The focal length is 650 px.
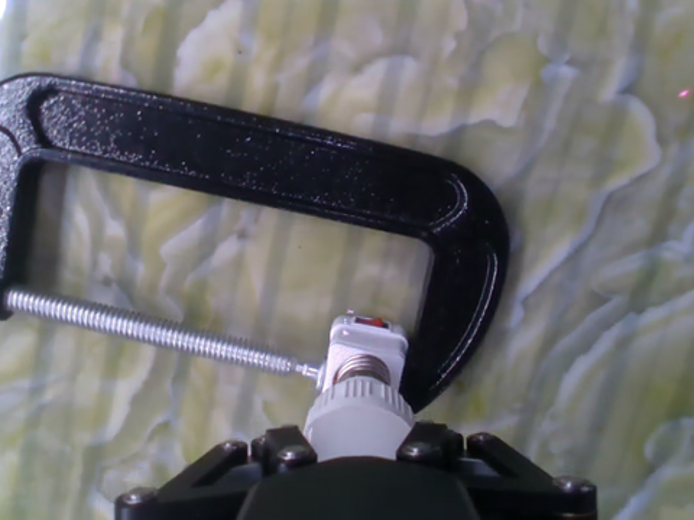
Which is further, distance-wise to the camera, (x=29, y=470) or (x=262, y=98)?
(x=29, y=470)

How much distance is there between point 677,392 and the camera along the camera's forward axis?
36.5 cm

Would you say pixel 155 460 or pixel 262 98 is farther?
pixel 155 460

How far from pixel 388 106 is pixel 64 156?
0.556ft

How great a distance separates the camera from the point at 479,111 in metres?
0.34

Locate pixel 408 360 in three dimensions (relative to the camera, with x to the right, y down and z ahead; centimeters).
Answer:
(3.3, 5.5, 35.4)

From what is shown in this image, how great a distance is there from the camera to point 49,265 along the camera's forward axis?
0.38m

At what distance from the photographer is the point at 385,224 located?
0.34 meters

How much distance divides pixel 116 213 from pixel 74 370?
97 millimetres

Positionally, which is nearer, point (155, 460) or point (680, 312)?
point (680, 312)

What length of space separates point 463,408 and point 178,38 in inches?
10.11

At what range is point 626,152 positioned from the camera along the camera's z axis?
342 millimetres

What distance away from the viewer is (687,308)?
356mm

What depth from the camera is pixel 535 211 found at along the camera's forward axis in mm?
351

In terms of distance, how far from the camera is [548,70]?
1.105 feet

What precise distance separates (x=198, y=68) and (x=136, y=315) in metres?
0.14

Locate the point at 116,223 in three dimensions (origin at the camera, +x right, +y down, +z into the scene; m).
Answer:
(-0.128, -0.020, 0.368)

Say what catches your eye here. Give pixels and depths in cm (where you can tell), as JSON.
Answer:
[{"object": "black C-clamp", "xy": [263, 159], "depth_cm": 34.3}, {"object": "steel screw", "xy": [149, 332], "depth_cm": 35.4}, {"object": "small white socket", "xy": [365, 344], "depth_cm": 30.9}, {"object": "small white light bulb", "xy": [357, 405]}]
